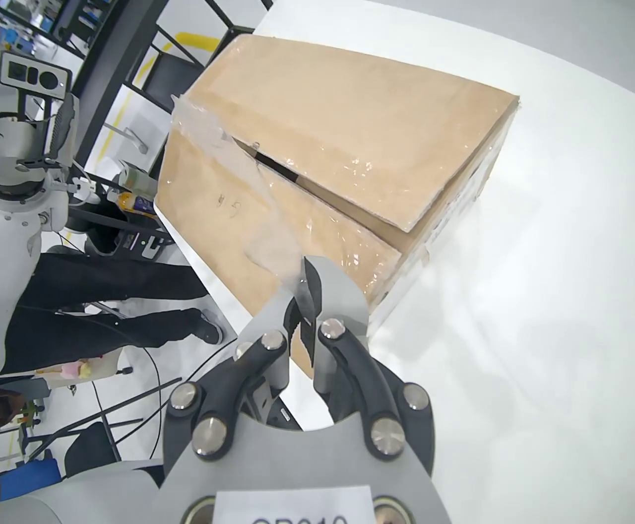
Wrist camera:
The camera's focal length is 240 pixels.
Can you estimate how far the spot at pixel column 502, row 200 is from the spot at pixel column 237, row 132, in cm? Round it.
about 31 centimetres

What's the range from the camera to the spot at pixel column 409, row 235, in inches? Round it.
about 6 inches

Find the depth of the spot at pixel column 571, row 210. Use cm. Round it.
about 24 centimetres

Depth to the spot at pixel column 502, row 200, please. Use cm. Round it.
about 27 centimetres

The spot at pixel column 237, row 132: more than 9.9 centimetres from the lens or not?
yes

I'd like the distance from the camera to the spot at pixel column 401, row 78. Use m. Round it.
about 0.18 metres

